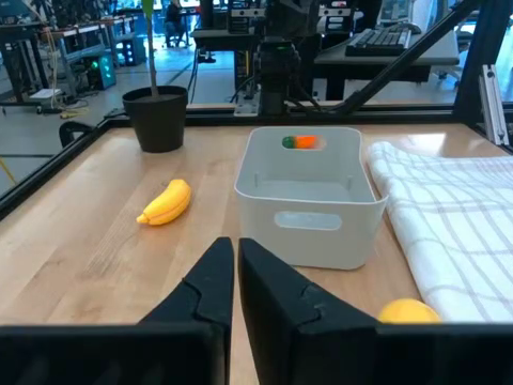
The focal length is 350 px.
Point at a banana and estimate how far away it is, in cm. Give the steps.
Position in the image: (166, 202)
Opposite edges: (156, 197), (178, 217)
Size in pixels = sqrt((178 - 156)**2 + (217 - 197)**2) = 30 px
Real size ~ 3.7 cm
Depth = focal length * real size / size in pixels = 350 * 3.7 / 30 = 43.2 cm
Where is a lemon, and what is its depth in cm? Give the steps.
Position in the image: (409, 311)
Opposite edges: (382, 310), (434, 310)
Size in pixels = 434 - 382 = 52 px
Real size ~ 3.7 cm
Depth = focal length * real size / size in pixels = 350 * 3.7 / 52 = 24.9 cm
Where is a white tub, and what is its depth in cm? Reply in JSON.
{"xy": [308, 193], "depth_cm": 46.3}
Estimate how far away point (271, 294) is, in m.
0.071
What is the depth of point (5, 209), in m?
0.477
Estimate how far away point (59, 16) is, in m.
3.803
